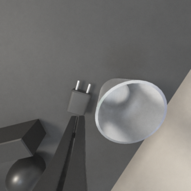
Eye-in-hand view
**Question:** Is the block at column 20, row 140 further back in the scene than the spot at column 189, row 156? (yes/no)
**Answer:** No

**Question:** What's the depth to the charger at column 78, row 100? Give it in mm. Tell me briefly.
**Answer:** Looks like 165 millimeters.

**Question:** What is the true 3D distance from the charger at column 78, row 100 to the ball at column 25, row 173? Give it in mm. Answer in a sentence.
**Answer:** My estimate is 162 millimeters.

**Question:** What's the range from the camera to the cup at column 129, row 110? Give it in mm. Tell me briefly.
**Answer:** 168 millimeters or so.

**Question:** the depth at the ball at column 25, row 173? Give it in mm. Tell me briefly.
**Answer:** 173 millimeters or so.

